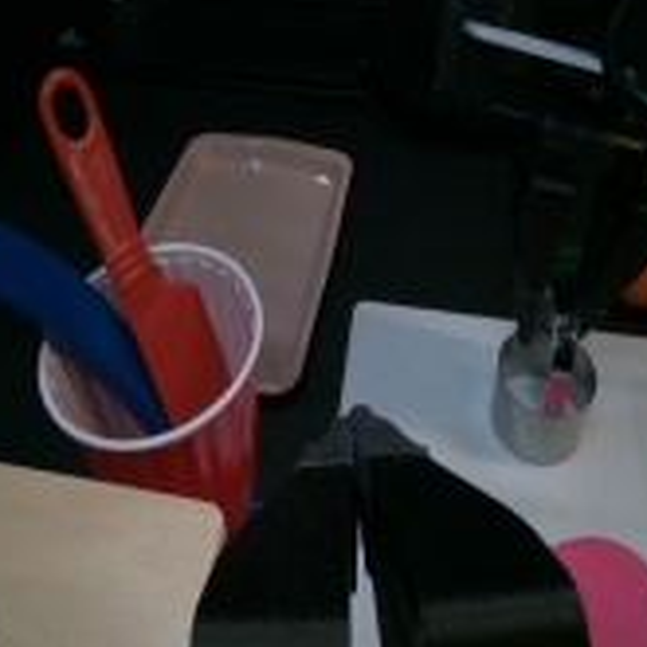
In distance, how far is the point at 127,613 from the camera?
0.643 feet

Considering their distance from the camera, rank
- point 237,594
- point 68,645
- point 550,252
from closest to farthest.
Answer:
1. point 237,594
2. point 68,645
3. point 550,252

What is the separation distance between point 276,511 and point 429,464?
3.0 centimetres

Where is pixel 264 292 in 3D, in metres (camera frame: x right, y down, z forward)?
(-0.042, -0.017, 0.437)

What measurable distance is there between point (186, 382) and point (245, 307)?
0.153ft

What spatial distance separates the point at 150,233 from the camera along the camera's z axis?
1.514 feet

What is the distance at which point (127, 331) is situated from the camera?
0.952 feet

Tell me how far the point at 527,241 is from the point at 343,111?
330mm

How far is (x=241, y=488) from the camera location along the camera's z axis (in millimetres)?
286

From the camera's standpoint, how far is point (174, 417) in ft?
0.994

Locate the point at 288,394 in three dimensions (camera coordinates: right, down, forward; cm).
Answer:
(-2.2, 3.3, 38.6)

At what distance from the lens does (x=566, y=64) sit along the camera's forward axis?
237 mm

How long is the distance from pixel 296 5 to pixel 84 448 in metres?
0.541

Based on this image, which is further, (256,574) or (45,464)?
(45,464)

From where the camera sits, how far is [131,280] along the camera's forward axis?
0.283 metres

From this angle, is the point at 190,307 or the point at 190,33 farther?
the point at 190,33

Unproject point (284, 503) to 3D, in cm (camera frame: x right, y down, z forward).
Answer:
(-0.6, 2.2, 9.9)

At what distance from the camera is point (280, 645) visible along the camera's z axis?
0.071 metres

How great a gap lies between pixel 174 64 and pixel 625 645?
21.19 inches

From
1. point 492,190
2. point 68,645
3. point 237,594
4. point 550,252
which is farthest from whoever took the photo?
point 492,190

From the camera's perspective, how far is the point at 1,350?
412 mm

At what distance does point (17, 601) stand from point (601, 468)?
0.302 metres
